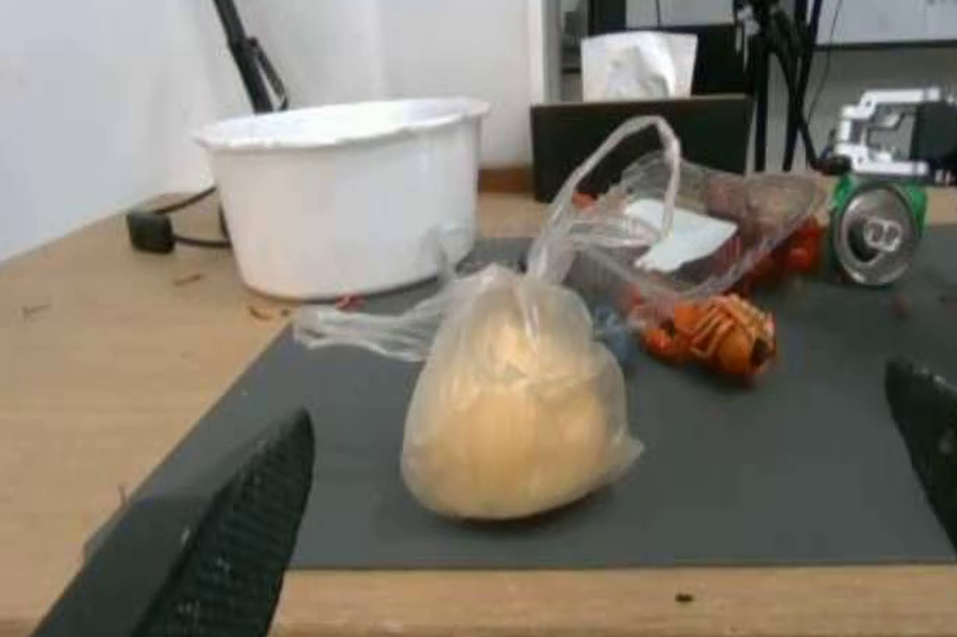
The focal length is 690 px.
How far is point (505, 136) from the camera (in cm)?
80.5
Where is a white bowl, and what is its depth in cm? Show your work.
Location: (348, 195)
Opposite edges: (225, 215), (475, 182)
Size in the image = √((475 − 225)² + (215 − 182)²) = 252 px
True size ≈ 18.2 cm
Depth = focal length × true size ÷ size in the image = 690 × 18.2 ÷ 252 = 49.8 cm
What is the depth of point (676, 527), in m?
0.266
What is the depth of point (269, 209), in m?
0.476
